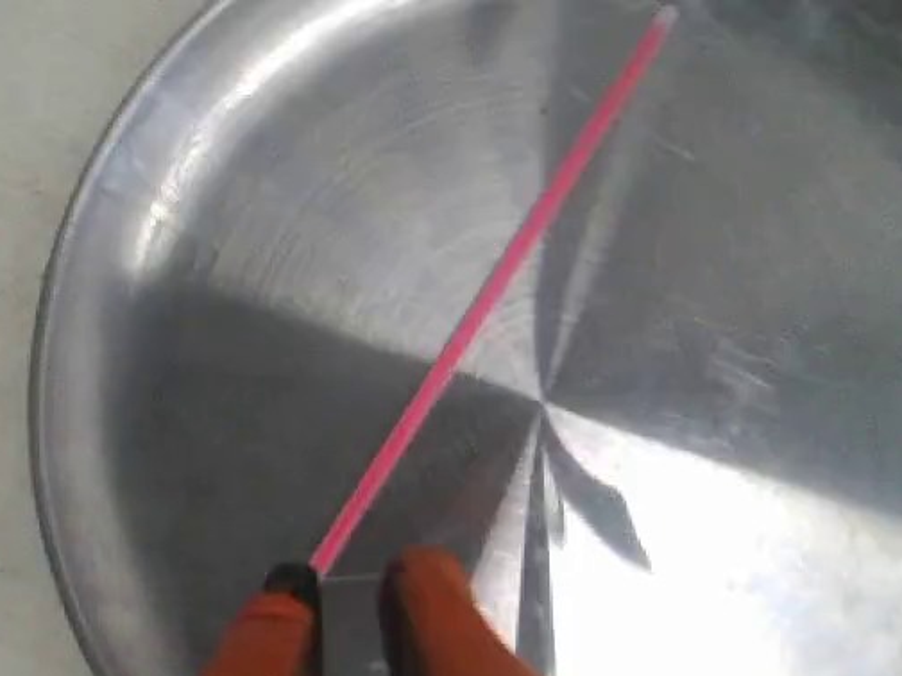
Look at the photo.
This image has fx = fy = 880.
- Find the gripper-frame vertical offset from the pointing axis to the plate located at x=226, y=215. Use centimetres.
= up by 3.4
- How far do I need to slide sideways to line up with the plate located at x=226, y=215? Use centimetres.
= left by 3.3
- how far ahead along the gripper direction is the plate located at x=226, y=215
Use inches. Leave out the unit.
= 5.7
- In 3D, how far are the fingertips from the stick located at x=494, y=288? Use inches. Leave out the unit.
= 5.2
